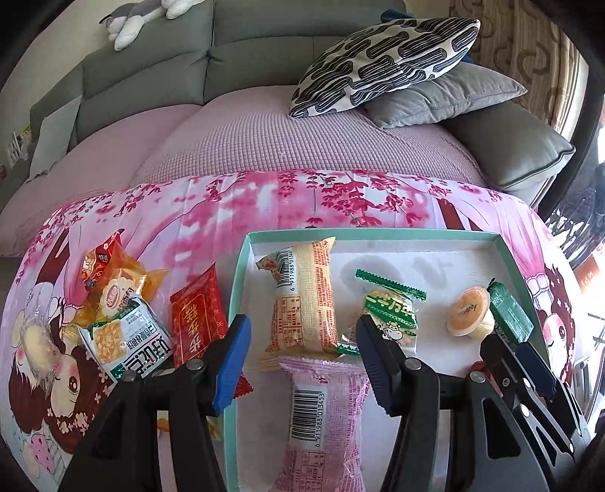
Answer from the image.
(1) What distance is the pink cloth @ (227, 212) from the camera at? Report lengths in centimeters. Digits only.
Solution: 24.9
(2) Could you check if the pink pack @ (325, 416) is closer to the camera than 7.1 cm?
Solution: No
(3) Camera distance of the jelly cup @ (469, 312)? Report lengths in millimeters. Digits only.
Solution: 148
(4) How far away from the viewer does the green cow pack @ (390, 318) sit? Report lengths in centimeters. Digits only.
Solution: 15.3
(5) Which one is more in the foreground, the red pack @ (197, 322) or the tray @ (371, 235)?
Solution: red pack
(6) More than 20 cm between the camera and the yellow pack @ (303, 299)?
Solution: No
